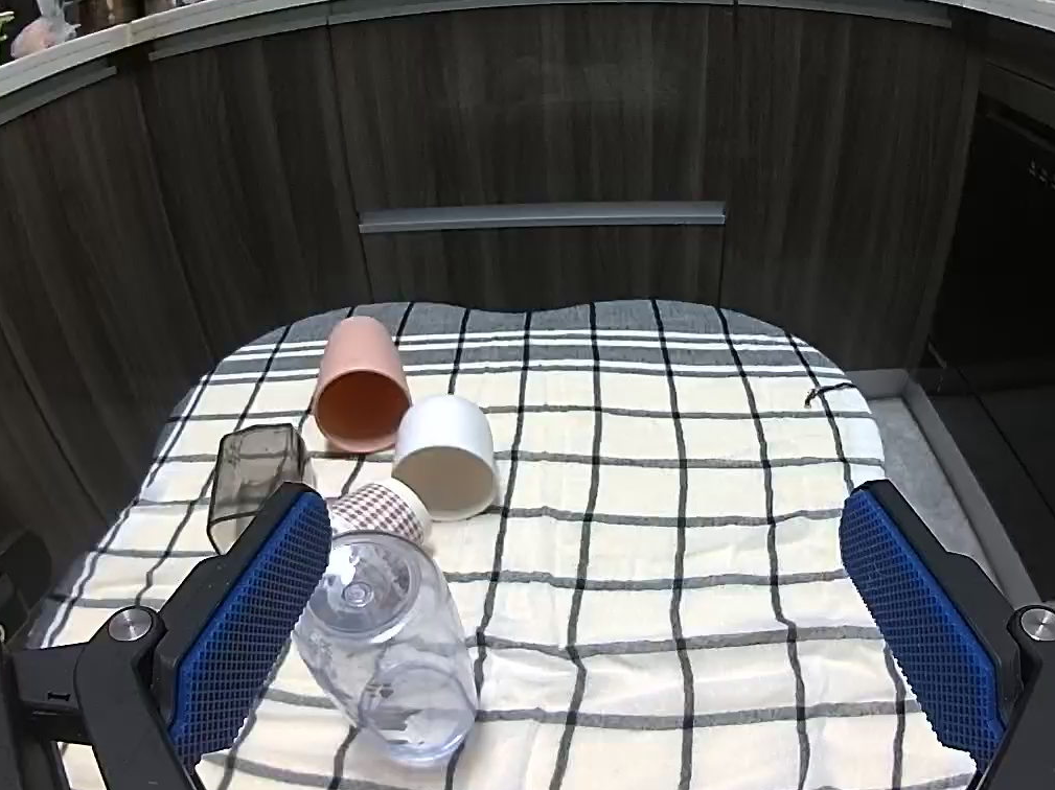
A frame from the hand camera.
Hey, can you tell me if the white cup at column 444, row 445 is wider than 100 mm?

no

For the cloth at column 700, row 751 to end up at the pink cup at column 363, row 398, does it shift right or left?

left

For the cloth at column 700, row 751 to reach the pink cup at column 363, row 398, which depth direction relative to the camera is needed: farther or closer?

farther

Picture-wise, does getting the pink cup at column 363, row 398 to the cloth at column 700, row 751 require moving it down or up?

down

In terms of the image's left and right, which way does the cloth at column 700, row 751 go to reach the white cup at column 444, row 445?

left

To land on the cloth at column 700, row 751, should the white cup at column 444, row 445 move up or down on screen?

down

